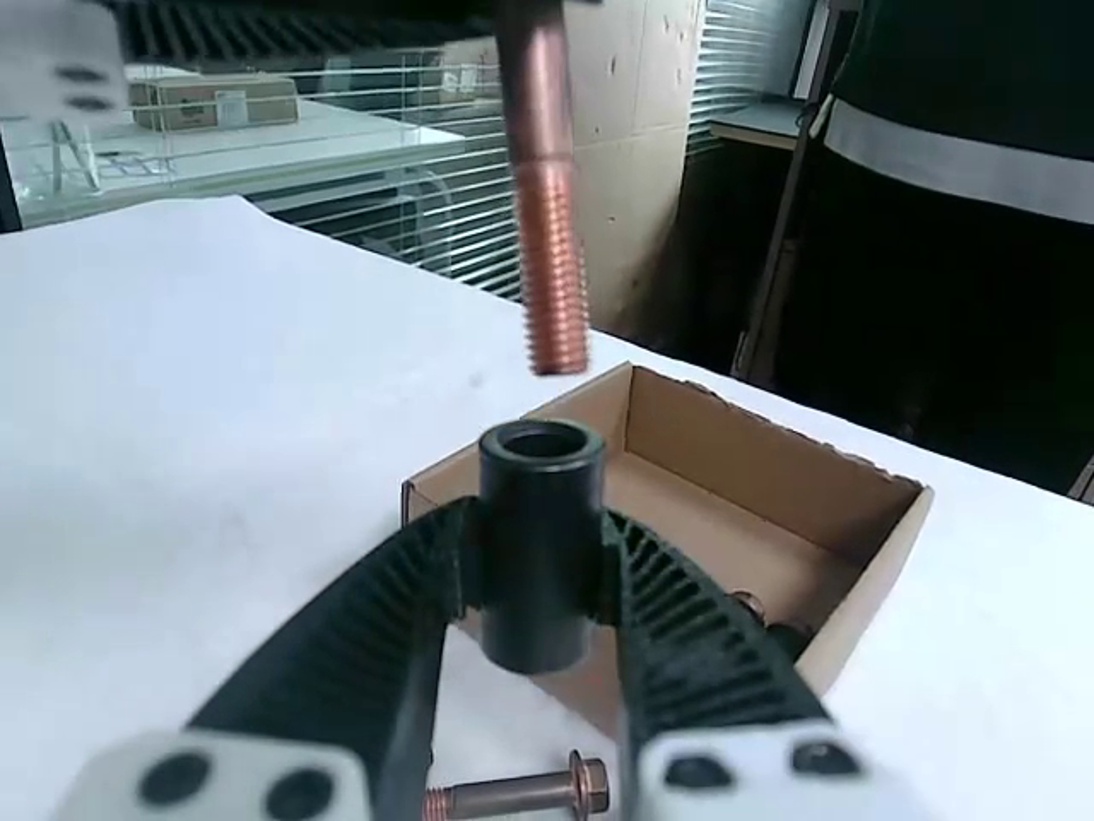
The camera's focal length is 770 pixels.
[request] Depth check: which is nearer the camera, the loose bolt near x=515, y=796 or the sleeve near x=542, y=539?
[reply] sleeve
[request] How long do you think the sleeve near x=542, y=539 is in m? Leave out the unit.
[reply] 0.043
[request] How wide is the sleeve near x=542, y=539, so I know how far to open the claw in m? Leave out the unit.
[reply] 0.020
